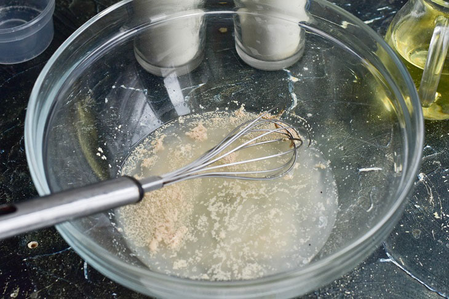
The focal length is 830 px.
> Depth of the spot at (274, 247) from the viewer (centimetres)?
Somewhere near 53.6 cm.
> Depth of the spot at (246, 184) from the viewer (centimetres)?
Somewhere near 56.9 cm.
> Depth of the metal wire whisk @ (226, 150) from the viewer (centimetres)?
Somewhere near 59.1 cm.
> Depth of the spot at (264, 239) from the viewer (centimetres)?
Somewhere near 54.0 cm.
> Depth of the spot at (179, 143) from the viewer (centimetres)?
Somewhere near 60.0 cm.
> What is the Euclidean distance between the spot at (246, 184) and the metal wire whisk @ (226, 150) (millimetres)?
35 mm or so.
